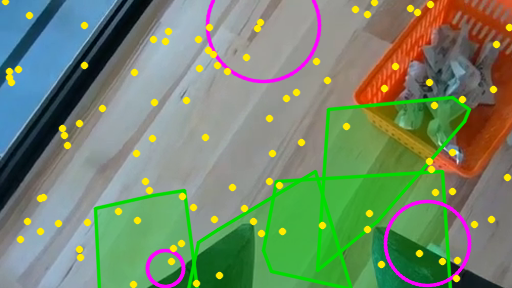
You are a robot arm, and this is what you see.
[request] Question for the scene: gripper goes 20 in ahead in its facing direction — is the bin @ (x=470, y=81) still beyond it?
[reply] No.
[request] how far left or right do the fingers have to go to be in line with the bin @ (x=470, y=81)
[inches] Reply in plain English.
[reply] Taken left-right from the claw, the bin @ (x=470, y=81) is located 5.9 in right.
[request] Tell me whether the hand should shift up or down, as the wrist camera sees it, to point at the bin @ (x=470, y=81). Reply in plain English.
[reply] Judging by the wrist camera, the tool tip reaches alignment with the bin @ (x=470, y=81) by moving up.
